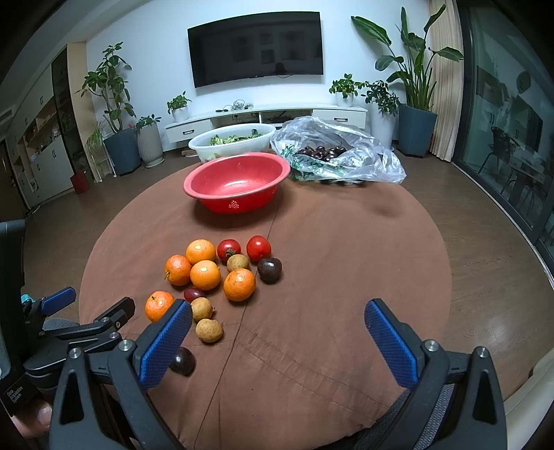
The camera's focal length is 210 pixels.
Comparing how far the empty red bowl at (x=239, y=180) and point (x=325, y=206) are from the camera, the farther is the empty red bowl at (x=239, y=180).
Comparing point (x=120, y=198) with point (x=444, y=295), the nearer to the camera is point (x=444, y=295).
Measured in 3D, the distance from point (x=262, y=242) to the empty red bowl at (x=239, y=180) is 23.5 centimetres.
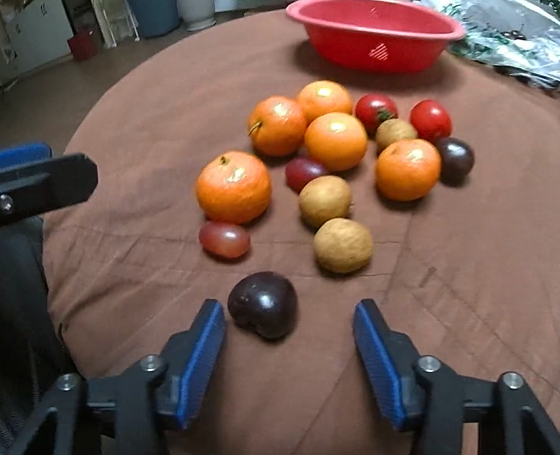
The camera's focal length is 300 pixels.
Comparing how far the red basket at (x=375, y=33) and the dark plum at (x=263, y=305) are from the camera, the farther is the red basket.
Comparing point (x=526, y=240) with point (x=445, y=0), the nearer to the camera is point (x=526, y=240).
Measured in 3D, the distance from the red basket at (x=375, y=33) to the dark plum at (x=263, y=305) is 22.8 centimetres.
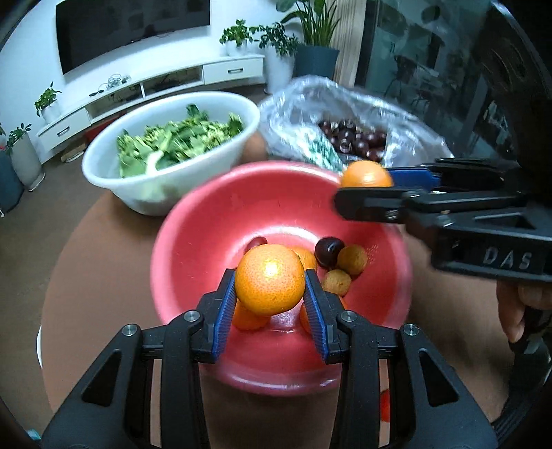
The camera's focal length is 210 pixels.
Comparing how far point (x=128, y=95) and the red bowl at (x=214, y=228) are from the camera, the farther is point (x=128, y=95).
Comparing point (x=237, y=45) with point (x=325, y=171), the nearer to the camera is point (x=325, y=171).
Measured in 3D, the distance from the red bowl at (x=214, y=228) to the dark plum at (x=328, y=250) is 11.7 centimetres.
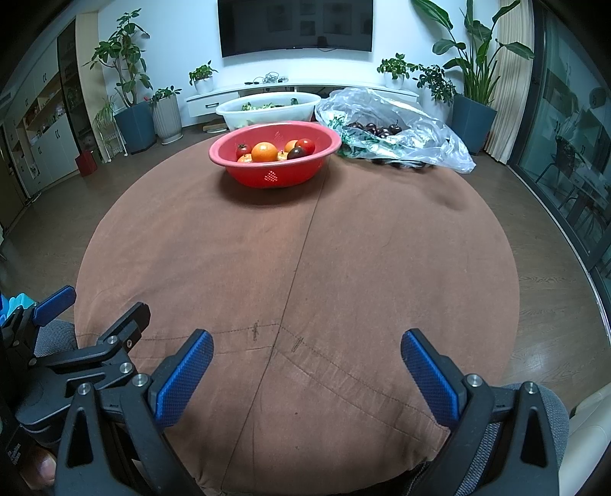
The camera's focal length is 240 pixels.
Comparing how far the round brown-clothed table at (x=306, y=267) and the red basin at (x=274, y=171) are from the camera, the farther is the red basin.
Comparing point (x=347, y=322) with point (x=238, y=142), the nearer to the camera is point (x=347, y=322).
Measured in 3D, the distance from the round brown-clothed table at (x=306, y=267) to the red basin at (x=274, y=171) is 13.1 centimetres.
